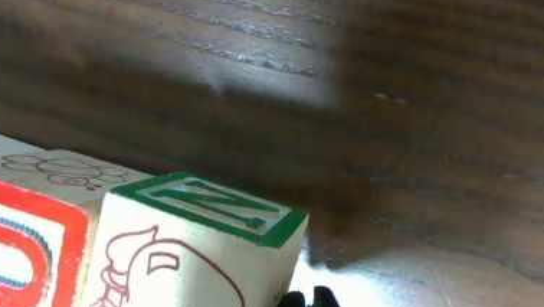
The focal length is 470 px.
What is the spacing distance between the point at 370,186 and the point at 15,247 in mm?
65

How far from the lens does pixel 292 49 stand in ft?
0.301

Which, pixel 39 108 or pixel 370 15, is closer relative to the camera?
pixel 370 15

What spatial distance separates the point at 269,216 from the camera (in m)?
0.085

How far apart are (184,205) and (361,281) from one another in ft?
0.157

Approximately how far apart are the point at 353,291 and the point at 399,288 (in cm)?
1.0

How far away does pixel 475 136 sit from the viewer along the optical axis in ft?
0.291

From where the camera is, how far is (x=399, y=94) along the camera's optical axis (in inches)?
3.54

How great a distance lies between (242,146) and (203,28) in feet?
0.083

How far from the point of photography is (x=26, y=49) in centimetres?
10.4

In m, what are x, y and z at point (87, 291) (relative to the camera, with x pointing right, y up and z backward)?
(-0.029, -0.022, -0.074)

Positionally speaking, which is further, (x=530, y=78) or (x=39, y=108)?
(x=39, y=108)

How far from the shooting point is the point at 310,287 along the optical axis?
107 mm

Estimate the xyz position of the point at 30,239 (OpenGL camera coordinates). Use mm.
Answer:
(-38, -14, -75)

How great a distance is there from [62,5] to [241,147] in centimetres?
4.7

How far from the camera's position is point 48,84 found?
4.16 inches

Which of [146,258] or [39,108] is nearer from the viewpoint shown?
[146,258]

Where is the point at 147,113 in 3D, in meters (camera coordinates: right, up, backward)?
(-0.027, 0.009, -0.103)

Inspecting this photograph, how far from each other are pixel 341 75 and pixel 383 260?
41 millimetres

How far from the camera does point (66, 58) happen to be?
10.3cm

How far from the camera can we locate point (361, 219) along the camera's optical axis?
0.325 feet
